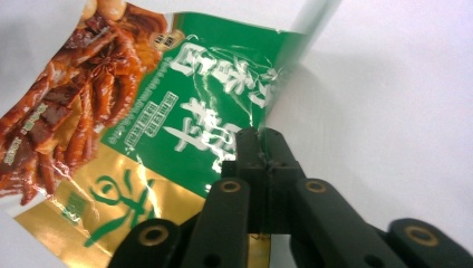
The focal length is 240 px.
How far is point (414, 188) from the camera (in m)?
0.108
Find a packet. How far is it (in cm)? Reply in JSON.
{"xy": [155, 82], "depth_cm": 14.1}
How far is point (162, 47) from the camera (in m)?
0.152
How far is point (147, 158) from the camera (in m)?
0.123
